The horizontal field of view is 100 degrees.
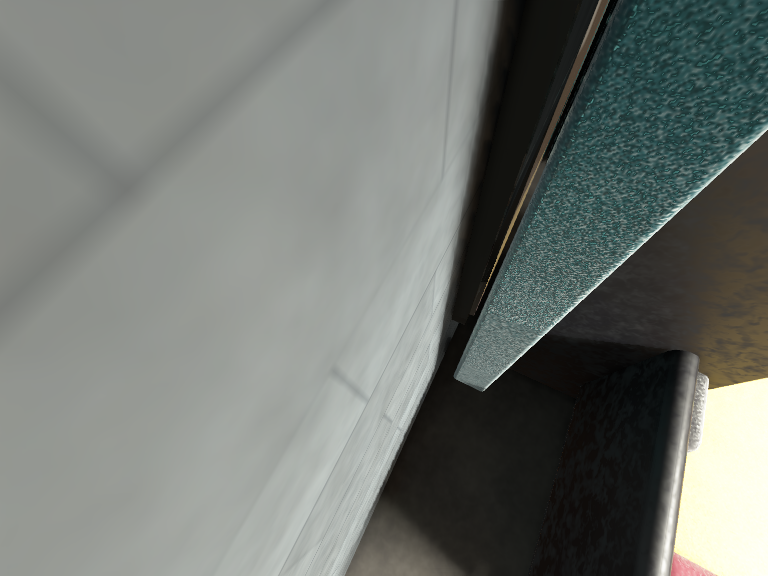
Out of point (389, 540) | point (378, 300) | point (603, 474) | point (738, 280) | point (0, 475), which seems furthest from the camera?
point (389, 540)

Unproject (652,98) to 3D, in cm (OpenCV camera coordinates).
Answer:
(23.3, -16.5, 27.8)

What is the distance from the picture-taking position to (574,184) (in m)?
0.382

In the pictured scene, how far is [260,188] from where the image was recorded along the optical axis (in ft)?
0.420

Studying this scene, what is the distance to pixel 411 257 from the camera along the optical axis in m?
0.380

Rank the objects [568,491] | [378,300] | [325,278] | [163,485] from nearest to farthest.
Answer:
1. [163,485]
2. [325,278]
3. [378,300]
4. [568,491]

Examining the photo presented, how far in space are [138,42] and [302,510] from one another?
0.444m

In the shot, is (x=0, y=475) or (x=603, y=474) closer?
(x=0, y=475)

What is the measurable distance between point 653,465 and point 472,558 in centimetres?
111.1

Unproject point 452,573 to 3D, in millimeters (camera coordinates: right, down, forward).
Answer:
(333, 1388, 1558)

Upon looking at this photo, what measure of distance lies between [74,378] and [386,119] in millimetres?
191

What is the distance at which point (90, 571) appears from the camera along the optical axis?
126 millimetres

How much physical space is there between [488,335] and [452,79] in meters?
0.726

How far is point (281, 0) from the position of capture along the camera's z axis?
0.105 meters

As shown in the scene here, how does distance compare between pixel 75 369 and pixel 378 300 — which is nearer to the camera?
pixel 75 369

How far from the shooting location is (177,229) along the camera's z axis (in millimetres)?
103

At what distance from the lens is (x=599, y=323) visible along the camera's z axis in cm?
111.4

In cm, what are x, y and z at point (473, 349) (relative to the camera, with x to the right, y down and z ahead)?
(29.2, 20.0, 104.4)

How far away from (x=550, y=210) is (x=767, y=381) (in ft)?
5.416

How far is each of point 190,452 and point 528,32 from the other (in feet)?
1.868

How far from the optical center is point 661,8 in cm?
23.3

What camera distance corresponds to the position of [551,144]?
2108mm

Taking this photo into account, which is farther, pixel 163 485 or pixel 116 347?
pixel 163 485
